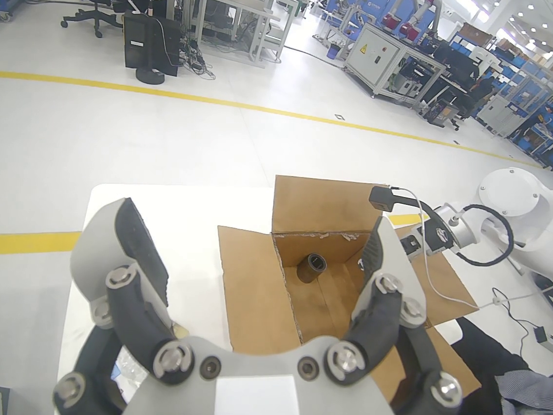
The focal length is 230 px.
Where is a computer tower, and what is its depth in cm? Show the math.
Position in the image: (164, 40)
Edge pixels: (125, 38), (179, 49)
Span in pixels = sqrt((179 - 125)^2 + (49 - 38)^2) = 55 px
Actual span ≈ 46.5 cm
Distance from the camera = focal length * actual span / span in pixels = 230 * 46.5 / 55 = 194.5 cm
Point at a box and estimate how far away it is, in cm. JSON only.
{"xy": [275, 313], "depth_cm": 35.6}
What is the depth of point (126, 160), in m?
1.459
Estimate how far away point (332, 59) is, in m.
4.775
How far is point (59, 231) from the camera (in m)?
1.053
